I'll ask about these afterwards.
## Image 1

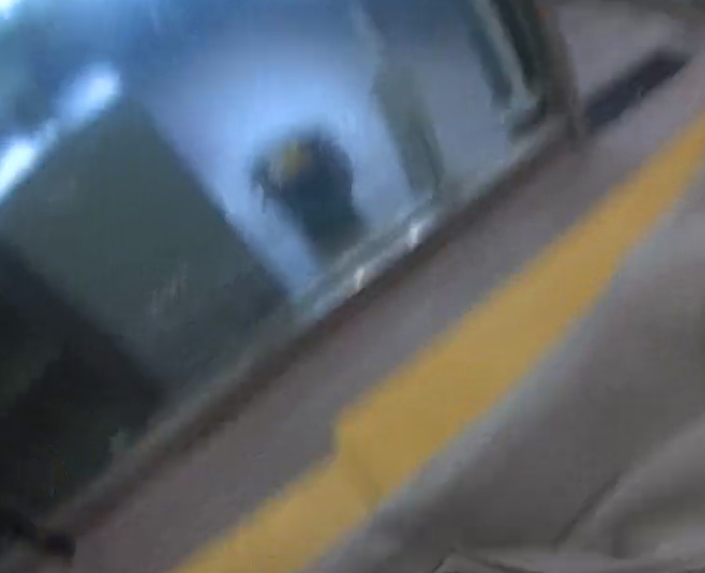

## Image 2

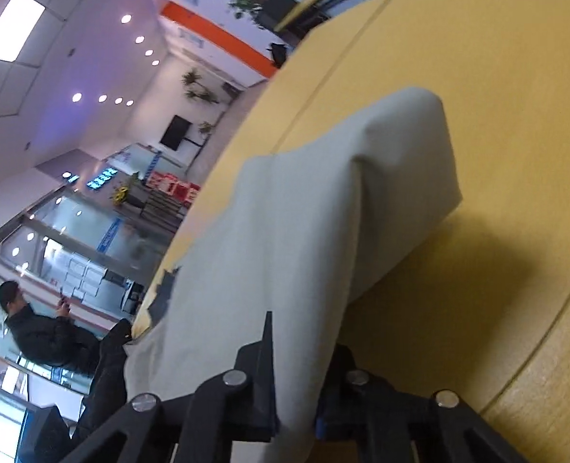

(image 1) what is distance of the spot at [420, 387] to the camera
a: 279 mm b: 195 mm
a
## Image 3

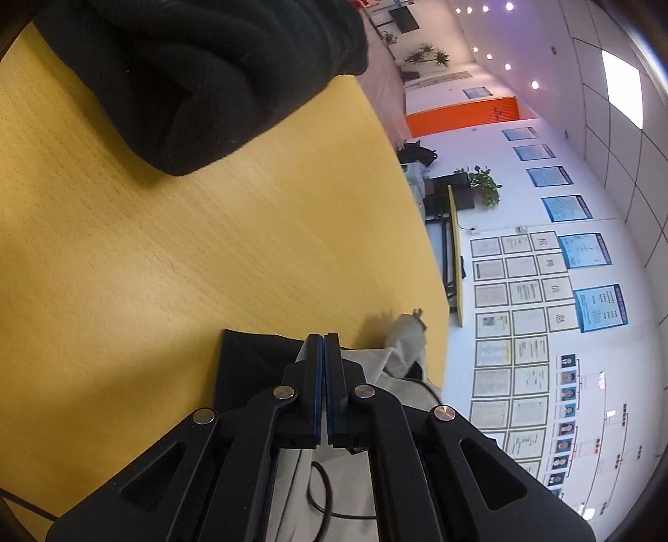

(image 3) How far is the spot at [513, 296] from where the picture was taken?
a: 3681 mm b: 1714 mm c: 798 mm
b
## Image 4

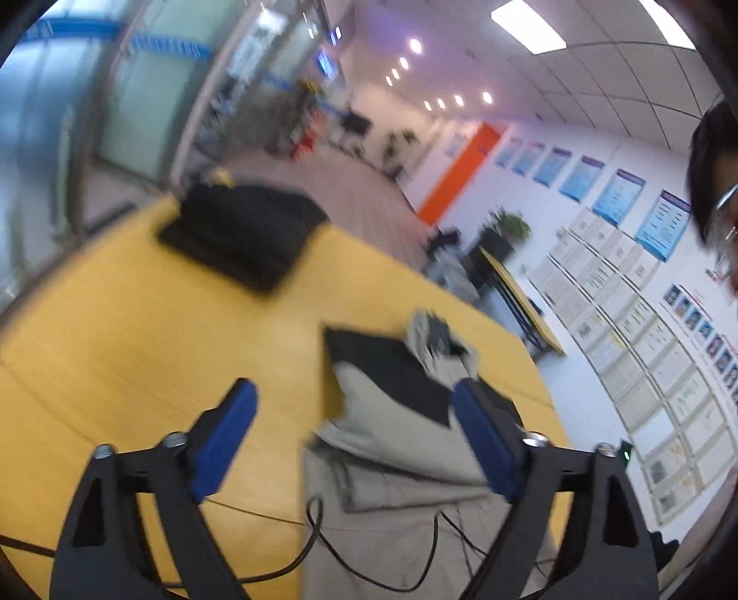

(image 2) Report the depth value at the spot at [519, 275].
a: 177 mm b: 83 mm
b
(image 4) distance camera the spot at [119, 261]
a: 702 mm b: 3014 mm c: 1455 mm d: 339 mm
d
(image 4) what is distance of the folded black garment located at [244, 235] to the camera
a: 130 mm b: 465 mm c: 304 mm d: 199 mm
b
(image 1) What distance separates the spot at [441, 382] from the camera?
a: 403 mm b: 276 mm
b
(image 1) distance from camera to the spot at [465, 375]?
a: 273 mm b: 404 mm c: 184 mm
a
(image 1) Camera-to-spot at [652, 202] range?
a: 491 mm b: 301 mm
b
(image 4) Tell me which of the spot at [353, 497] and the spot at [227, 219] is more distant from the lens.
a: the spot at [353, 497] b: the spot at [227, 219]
b
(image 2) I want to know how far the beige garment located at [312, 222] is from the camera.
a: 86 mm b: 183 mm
a
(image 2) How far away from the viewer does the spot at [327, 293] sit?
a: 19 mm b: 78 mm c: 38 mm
b
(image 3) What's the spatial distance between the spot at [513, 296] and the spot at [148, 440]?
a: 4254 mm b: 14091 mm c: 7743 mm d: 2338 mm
d
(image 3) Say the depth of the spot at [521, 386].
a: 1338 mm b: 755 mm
a
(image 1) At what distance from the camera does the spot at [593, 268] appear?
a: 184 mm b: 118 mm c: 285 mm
c
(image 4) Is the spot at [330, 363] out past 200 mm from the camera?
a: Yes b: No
a
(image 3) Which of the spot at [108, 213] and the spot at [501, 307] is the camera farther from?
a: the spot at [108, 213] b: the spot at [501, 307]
b
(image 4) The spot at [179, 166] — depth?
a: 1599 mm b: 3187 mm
a
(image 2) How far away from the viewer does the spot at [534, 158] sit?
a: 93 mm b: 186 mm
a
